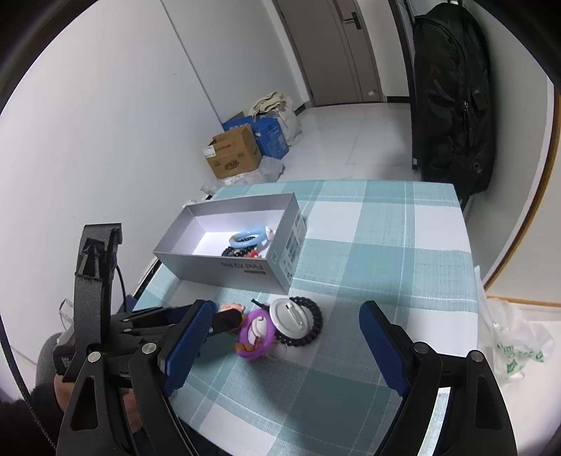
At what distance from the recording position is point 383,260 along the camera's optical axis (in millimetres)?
212

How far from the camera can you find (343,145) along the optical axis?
129.2cm

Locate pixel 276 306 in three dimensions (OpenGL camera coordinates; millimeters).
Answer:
(-9, -54, -183)

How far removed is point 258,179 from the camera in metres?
1.096

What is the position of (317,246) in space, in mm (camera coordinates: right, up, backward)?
(37, -3, -254)

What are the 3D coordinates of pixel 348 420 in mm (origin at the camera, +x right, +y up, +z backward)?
(48, -137, -121)

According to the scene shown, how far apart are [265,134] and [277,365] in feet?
4.210

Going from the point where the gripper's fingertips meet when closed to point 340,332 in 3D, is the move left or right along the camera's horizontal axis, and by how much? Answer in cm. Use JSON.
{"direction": "right", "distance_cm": 4.7}

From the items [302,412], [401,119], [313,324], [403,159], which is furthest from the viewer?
[401,119]

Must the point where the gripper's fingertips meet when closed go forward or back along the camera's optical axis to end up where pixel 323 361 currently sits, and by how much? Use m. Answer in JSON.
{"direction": "forward", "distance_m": 0.034}

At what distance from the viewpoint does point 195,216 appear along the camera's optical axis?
0.320m

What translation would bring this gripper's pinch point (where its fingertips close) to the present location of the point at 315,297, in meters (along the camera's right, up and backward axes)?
(0.028, -0.017, -0.081)

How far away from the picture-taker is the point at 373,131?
4.369 feet

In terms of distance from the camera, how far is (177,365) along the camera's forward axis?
67mm

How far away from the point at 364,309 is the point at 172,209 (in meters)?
1.143

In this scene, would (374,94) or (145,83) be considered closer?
(145,83)

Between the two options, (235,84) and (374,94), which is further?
(374,94)

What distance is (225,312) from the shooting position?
7.27 inches

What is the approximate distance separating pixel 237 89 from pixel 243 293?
157.3 centimetres

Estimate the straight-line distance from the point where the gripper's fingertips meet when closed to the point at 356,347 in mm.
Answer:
85

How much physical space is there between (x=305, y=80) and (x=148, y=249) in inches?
89.82

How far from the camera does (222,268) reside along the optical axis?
0.712ft

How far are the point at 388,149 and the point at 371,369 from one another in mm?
1306

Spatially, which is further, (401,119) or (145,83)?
(401,119)

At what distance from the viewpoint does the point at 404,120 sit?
1.358 metres

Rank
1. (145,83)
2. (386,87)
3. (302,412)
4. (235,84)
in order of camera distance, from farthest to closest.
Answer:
(386,87) > (235,84) > (145,83) > (302,412)

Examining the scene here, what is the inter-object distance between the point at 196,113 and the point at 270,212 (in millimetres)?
1153
